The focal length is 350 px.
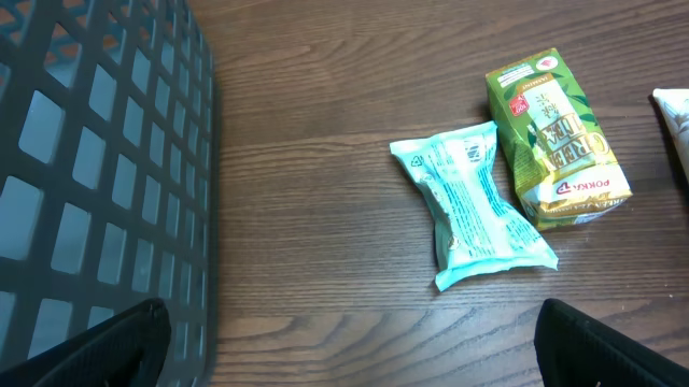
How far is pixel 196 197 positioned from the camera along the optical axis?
25.6 cm

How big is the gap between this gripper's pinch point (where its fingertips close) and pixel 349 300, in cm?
18.3

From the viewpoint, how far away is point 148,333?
0.08m

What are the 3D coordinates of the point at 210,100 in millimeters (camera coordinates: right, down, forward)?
(-125, -87, 322)

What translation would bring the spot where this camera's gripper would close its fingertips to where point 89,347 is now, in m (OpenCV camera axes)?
(-0.047, -0.005, -0.030)

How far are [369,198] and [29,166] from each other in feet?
0.74

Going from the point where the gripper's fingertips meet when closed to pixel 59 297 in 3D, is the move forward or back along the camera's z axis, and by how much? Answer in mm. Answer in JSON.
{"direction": "forward", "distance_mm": 28}

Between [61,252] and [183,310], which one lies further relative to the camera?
[183,310]

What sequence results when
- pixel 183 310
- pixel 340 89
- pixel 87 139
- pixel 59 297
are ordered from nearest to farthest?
pixel 59 297 → pixel 87 139 → pixel 183 310 → pixel 340 89

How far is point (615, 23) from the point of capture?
13.25 inches

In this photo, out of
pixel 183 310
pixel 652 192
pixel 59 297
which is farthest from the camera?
pixel 652 192

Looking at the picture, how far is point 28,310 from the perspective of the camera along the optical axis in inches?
4.41

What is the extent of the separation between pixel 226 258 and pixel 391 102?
21.0 centimetres

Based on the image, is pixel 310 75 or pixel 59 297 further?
pixel 310 75

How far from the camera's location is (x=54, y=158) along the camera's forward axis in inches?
5.10

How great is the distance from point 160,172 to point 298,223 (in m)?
0.12

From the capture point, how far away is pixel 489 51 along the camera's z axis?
346mm

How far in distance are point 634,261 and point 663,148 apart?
0.10 metres

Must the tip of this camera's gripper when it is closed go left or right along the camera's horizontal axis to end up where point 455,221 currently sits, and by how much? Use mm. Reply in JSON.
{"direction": "right", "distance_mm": 78}

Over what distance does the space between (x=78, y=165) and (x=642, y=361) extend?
0.18 metres

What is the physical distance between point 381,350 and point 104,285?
7.22 inches

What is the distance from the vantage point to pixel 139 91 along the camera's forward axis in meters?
0.20

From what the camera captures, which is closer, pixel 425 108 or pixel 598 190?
pixel 598 190

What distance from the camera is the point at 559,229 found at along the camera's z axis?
26.8 centimetres

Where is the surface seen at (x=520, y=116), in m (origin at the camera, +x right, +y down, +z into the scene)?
(0.133, -0.059, 0.265)

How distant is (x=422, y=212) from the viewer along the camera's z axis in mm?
291

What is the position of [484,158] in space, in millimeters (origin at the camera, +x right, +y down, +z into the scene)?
(109, -28, 273)
